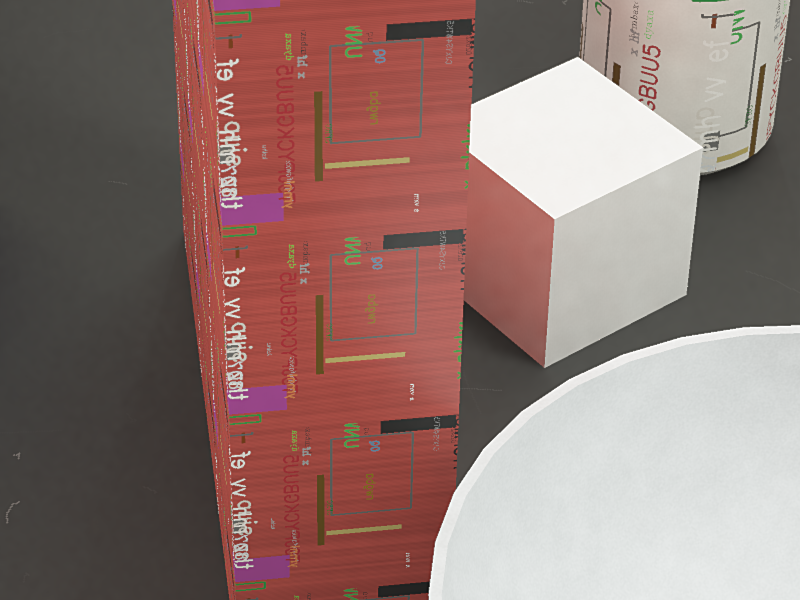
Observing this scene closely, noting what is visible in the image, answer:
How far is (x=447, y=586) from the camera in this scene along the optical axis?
0.622 metres

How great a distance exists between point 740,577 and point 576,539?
51mm

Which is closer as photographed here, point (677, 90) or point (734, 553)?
point (734, 553)

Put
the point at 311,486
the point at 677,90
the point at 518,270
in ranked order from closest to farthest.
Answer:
1. the point at 311,486
2. the point at 518,270
3. the point at 677,90

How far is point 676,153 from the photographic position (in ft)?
2.560

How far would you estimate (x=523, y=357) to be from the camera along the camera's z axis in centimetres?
79.7

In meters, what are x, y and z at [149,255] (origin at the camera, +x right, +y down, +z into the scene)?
(-0.079, -0.014, 0.831)

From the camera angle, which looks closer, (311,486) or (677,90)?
(311,486)

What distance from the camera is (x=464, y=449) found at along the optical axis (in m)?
0.765

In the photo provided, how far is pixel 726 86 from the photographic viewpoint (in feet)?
2.746

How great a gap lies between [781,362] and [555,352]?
0.379 ft

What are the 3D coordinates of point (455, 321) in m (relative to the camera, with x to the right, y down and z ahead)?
(0.013, 0.005, 0.628)

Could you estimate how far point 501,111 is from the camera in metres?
0.795

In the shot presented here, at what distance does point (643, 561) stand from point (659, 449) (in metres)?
0.030

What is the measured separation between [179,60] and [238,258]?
0.563ft

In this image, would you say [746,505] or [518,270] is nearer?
[746,505]

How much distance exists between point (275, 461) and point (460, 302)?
0.213 ft

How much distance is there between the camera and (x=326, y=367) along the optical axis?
0.631 meters

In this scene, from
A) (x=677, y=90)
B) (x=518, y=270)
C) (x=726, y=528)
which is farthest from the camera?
(x=677, y=90)

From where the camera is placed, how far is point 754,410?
696 mm

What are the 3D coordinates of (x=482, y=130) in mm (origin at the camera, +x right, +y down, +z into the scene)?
(25, -51, 787)

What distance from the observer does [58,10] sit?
0.934 meters

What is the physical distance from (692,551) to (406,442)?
95 millimetres
